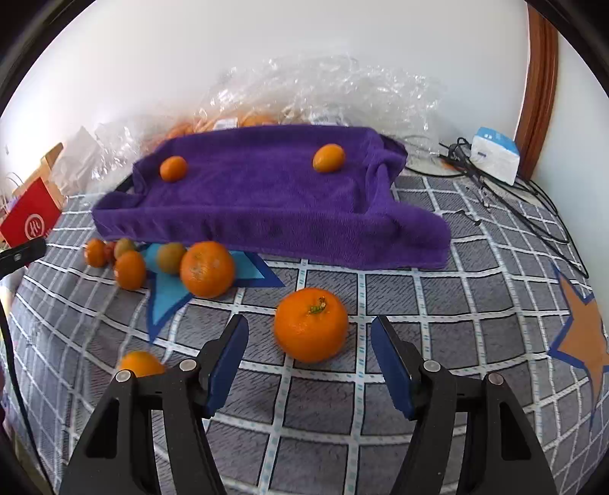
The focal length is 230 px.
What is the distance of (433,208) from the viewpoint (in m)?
0.214

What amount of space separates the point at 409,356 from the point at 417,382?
13 mm

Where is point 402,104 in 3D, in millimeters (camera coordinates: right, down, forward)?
(156, -258, 305)

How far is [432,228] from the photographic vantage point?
6.15 inches

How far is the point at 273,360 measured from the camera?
12.9cm

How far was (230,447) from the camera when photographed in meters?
0.091

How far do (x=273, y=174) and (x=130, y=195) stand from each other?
19.4 centimetres

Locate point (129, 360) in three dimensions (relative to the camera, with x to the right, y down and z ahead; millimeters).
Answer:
(-108, 61, 100)

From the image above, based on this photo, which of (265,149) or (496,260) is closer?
(496,260)

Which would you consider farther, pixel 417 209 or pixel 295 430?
pixel 417 209

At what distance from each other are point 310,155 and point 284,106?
0.163 meters

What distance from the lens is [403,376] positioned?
0.070 meters

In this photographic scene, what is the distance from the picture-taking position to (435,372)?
0.220 feet

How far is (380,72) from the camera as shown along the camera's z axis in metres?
0.276

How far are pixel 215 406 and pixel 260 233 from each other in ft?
0.414

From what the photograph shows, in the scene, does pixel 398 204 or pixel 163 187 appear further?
pixel 163 187

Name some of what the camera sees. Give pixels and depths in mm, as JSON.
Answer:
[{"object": "white charger box", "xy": [495, 154], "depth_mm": 255}, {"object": "large tangerine", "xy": [311, 324], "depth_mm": 112}, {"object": "smaller oval orange fruit", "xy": [328, 158], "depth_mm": 239}, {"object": "purple towel", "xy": [266, 198], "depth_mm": 224}]

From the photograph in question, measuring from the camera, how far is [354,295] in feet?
0.512
